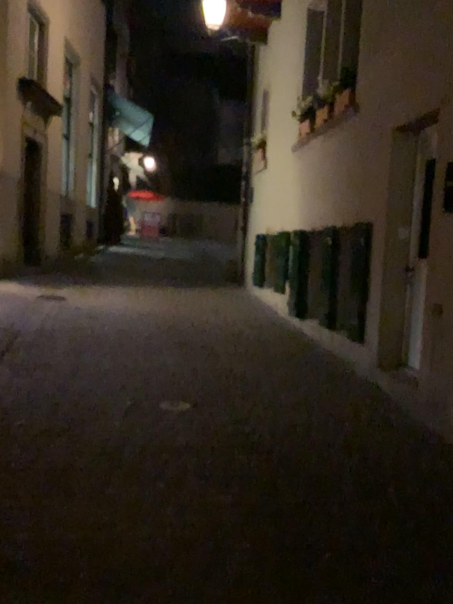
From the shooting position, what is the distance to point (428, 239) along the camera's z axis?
4.76 metres

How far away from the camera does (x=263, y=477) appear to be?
3402 mm

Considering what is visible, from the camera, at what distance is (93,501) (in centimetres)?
305

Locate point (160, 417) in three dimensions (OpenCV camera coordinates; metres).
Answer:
(-0.40, 0.69, 4.26)

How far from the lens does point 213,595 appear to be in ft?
7.71

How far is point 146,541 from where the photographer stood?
106 inches

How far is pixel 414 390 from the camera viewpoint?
15.7 feet

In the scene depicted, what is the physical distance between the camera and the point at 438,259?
4573 millimetres

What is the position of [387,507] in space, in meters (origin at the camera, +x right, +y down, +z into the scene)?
(0.71, 0.91, 3.12)

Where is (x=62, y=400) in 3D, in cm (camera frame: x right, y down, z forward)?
(-102, 62, 447)

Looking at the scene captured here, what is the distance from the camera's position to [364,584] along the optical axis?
2.44m

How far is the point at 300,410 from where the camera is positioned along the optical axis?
4.58 metres
